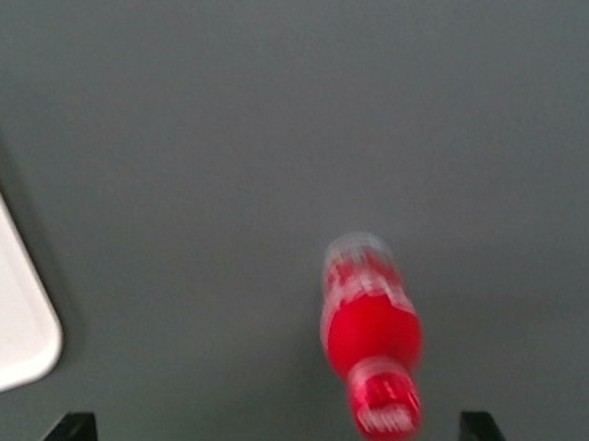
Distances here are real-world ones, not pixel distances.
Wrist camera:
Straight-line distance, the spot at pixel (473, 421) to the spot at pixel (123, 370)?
36.0 centimetres
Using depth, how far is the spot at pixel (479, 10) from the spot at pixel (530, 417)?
29.3 centimetres
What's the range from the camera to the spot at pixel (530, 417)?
44.9 centimetres
